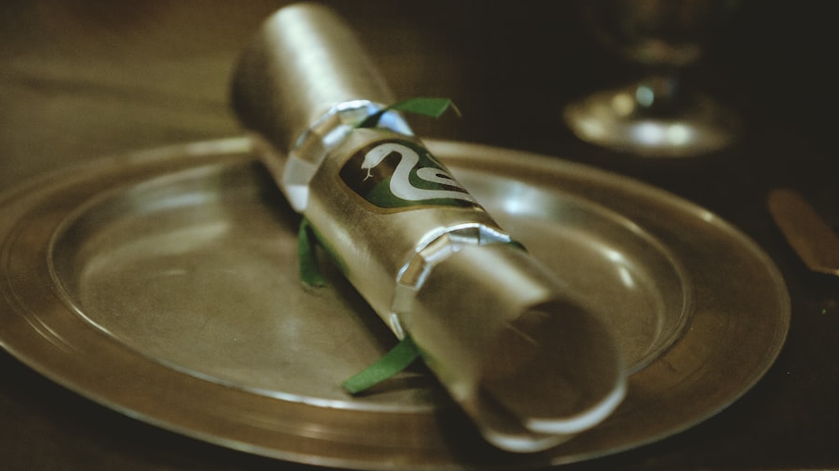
the glass base @ (651, 124) tip-to-tip length: 8.3 centimetres
farther object (the glass base @ (651, 124) | the metallic pewter plate @ (280, 353)): The glass base
the cylindrical wrapped tube @ (422, 241) real width: 4.5 centimetres
est. distance the metallic pewter plate @ (280, 353) to the glass base @ (651, 124): 28.0 centimetres
